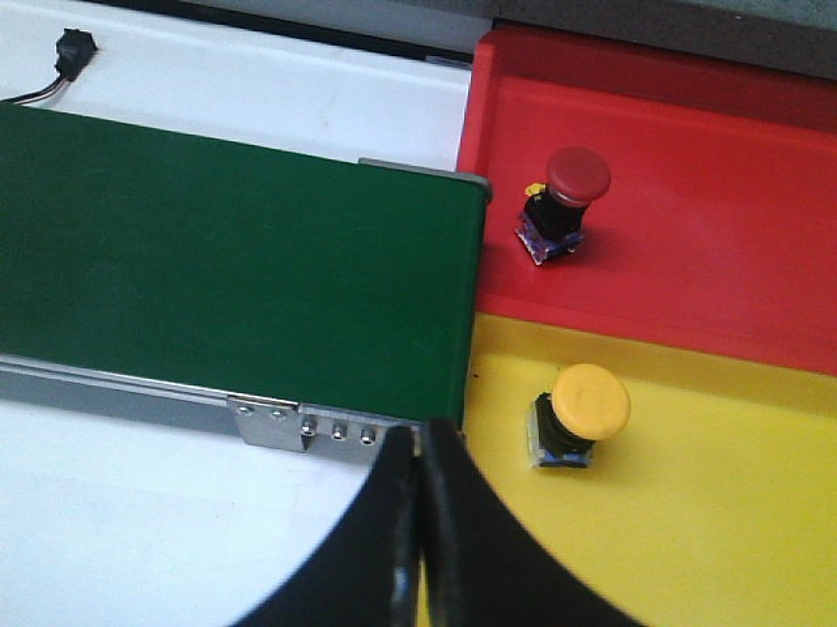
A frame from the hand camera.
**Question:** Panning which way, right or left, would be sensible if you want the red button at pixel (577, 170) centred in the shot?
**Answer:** Right.

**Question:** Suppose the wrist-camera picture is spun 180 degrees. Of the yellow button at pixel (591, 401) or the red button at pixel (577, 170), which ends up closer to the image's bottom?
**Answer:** The red button.

